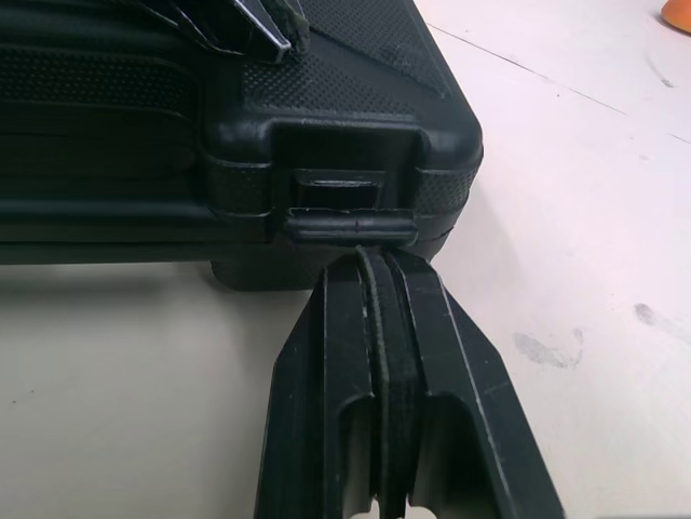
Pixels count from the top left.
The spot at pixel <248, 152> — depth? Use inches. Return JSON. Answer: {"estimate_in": 3.2}
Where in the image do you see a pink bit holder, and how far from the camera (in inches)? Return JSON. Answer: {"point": null, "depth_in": null}
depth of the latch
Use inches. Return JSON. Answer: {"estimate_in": 3.5}
